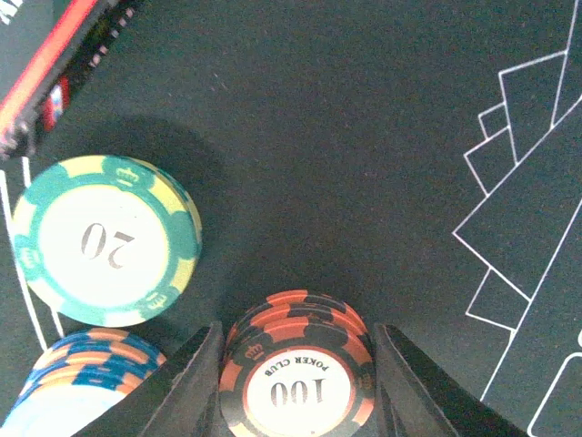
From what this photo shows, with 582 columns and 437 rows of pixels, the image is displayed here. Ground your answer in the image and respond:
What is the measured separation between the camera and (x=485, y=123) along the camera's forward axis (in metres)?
0.092

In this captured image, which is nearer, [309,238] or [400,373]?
[400,373]

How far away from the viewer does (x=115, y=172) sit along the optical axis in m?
0.076

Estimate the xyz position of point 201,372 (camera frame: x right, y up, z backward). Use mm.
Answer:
(-18, -33, -76)

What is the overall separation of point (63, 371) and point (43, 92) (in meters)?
0.065

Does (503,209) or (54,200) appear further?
(503,209)

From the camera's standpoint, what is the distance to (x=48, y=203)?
0.077 m

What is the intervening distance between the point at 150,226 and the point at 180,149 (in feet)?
0.072

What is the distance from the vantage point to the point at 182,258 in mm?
81

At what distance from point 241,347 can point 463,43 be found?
93 millimetres

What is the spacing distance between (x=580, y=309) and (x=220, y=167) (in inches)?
4.55

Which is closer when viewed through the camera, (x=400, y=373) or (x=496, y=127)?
(x=400, y=373)

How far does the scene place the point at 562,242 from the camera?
0.102 meters

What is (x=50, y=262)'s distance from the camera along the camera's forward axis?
7.9 centimetres

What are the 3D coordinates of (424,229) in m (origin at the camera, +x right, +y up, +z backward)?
(0.038, -0.003, -0.098)

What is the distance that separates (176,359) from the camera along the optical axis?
71 mm

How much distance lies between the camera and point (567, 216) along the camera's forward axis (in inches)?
3.95

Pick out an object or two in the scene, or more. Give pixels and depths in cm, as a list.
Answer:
- blue-and-white chip [82, 382]: 8.4 cm
